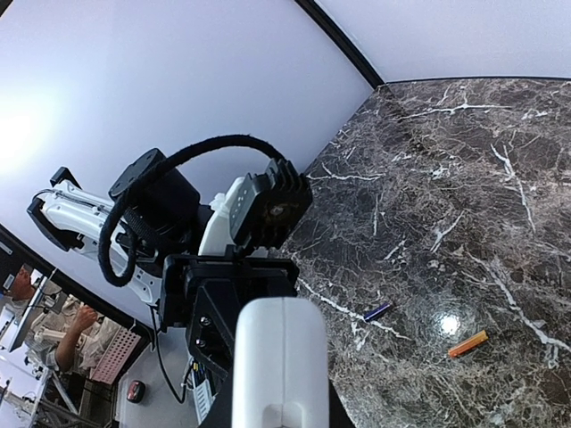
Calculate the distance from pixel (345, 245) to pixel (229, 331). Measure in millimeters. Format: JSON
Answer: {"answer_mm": 357}
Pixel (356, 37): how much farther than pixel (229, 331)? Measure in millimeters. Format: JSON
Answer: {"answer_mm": 549}
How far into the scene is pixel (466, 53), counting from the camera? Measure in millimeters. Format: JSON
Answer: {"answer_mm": 477}
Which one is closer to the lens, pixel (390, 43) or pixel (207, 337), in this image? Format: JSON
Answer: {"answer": "pixel (207, 337)"}
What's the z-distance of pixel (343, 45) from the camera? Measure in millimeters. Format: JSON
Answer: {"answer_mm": 749}
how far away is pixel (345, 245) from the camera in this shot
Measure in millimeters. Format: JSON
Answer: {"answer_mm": 490}
